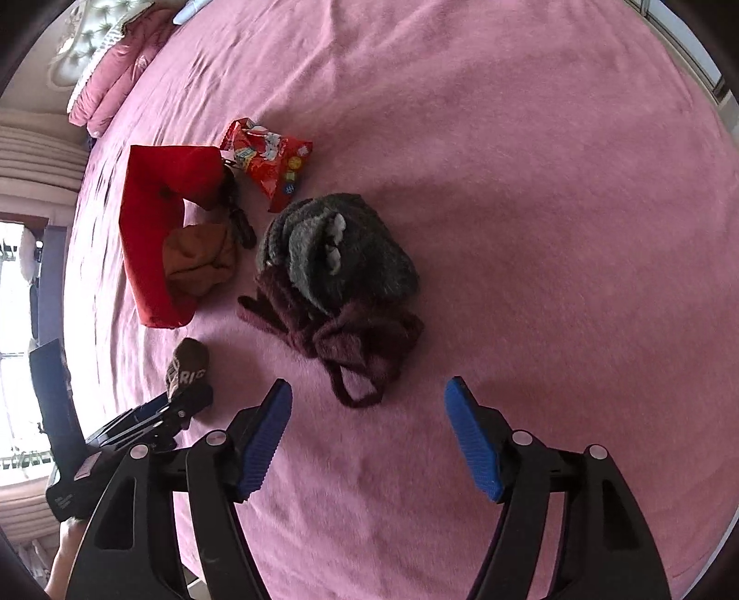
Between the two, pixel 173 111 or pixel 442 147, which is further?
pixel 173 111

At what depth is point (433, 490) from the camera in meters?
0.130

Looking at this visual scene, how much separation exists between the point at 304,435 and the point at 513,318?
0.138m

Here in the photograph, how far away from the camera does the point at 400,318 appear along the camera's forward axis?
0.127m

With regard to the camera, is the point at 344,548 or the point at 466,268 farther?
the point at 344,548

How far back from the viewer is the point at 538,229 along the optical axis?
11.4 cm

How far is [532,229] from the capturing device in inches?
4.54

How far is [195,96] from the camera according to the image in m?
0.247

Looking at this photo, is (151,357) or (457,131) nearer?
(457,131)

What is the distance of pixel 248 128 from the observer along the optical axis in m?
0.173

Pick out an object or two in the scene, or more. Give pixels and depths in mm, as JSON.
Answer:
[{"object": "red snack wrapper", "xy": [268, 159], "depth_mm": 156}, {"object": "orange-brown cloth", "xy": [199, 259], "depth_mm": 164}, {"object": "red fabric bag", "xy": [157, 231], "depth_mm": 156}]

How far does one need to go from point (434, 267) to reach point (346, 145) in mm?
94

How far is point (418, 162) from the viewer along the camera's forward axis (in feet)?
0.448

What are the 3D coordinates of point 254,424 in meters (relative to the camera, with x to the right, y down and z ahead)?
(-0.038, 0.039, 0.085)

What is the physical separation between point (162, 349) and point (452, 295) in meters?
0.283

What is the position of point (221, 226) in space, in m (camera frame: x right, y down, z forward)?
(-0.107, -0.061, 0.182)

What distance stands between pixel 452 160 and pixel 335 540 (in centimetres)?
25.4

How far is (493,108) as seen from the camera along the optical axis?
118 mm
